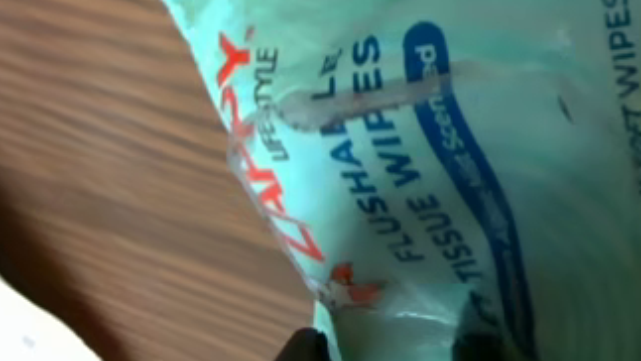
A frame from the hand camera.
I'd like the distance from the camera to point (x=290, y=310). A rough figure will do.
14 cm.

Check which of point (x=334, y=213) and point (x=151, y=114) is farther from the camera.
Point (x=151, y=114).

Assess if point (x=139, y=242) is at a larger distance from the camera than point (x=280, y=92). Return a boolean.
True

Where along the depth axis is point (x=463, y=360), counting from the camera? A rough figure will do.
8 cm.

